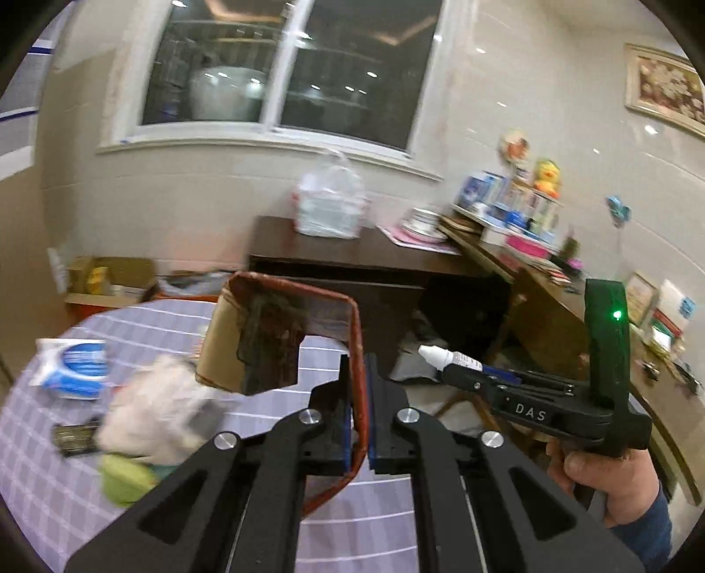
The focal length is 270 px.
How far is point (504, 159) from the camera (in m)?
1.160
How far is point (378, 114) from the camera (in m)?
1.036
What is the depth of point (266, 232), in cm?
88.0
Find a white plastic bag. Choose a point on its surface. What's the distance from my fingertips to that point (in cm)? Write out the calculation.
Where the fingertips would meet: at (354, 365), depth ≈ 13.1 cm
White plastic bag: at (329, 198), depth ≈ 87.7 cm
Forward = object depth - fingertip depth = 87.7 - 13.1 = 74.6 cm
Right of the fingertips ≈ -8.5 cm
Down from the fingertips ≈ -36.2 cm
Total distance = √(forward² + right² + down²) = √(74.6² + (-8.5)² + (-36.2)²) = 83.4 cm
